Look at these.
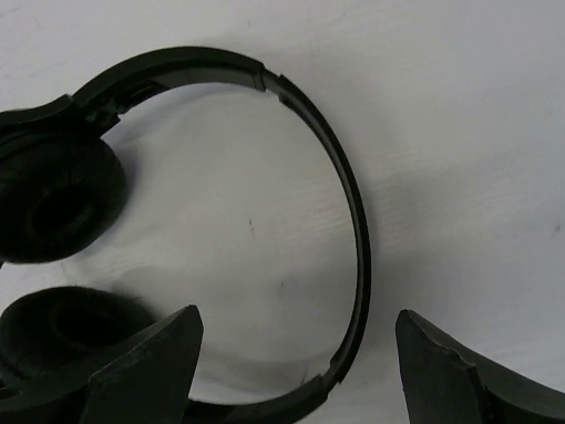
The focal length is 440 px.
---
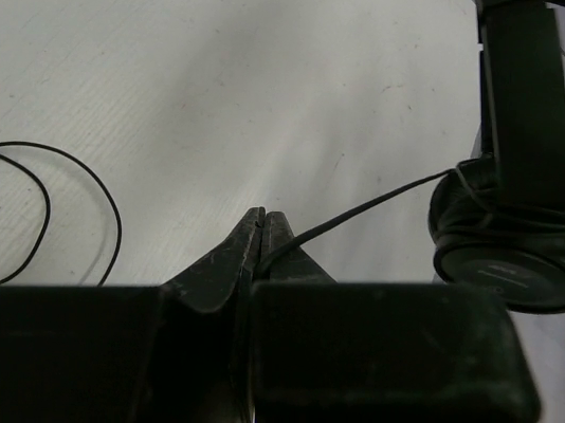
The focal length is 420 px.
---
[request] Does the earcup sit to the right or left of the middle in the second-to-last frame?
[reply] left
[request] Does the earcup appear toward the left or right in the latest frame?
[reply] right
